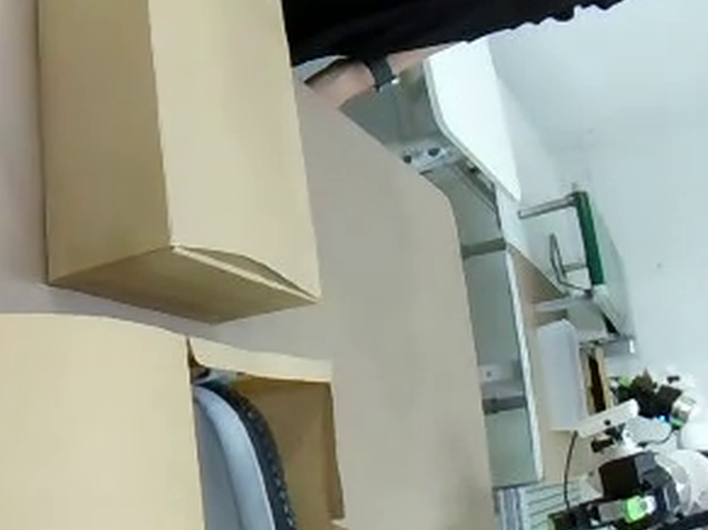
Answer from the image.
The distance between the lens and the point at [93, 176] is 47.3 centimeters.
The 3D distance between the point at [643, 178] and the point at [302, 431] comes to 299.8 centimeters.
The vector from the point at [135, 215] to the point at [93, 176] has a length of 4.0 centimeters.
